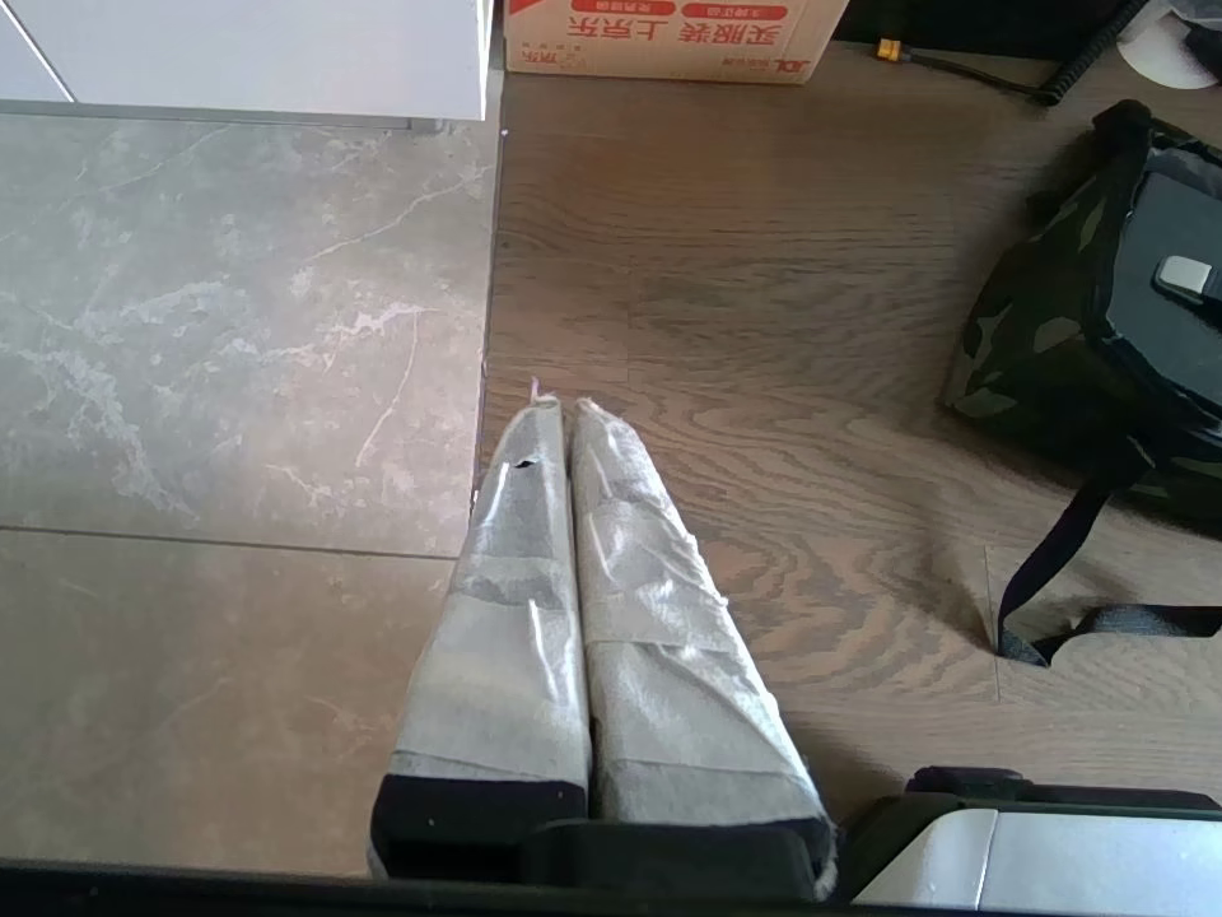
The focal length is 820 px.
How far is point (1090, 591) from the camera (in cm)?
68.3
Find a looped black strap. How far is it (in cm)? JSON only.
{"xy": [1115, 619], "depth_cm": 66.5}
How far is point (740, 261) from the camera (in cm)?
76.9
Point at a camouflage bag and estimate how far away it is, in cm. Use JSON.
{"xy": [1127, 354], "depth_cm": 56.8}
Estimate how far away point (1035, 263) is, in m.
0.681
